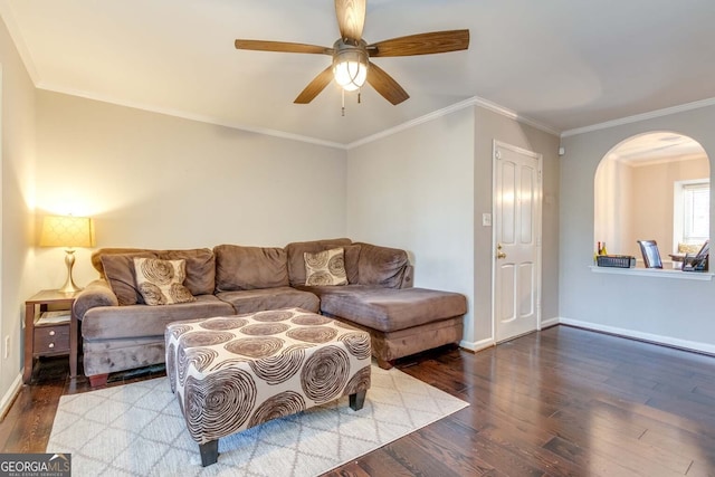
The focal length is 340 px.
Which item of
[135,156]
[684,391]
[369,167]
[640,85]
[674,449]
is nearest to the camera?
[674,449]

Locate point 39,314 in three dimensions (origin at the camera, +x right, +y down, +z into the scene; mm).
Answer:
(-2636, 630, 2848)

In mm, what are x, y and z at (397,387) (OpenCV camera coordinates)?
(292, 1092, 2523)

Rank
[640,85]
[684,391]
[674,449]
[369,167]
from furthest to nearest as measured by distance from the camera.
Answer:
[369,167] > [640,85] > [684,391] > [674,449]

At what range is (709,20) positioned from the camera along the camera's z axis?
2.07 meters

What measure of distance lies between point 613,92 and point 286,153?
3573 mm

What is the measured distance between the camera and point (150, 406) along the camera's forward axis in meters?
2.23

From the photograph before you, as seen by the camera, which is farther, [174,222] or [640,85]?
[174,222]

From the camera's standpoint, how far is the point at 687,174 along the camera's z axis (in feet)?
17.7

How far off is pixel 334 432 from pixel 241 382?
633 mm

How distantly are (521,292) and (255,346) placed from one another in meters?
3.08

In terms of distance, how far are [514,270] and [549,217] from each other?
102 centimetres

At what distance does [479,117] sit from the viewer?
3.36 metres

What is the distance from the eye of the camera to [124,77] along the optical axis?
9.64ft

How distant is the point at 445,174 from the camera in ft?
11.8

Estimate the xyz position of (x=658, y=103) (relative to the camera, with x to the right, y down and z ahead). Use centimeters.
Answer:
(296, -133, 337)

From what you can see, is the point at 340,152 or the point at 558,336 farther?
the point at 340,152

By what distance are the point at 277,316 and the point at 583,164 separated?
13.1 feet

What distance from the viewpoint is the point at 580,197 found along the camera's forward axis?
13.9 feet

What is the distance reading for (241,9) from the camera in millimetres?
2021

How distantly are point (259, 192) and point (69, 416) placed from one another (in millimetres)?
2849

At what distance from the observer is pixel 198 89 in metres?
3.16

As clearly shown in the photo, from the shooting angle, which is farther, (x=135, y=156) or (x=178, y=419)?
(x=135, y=156)
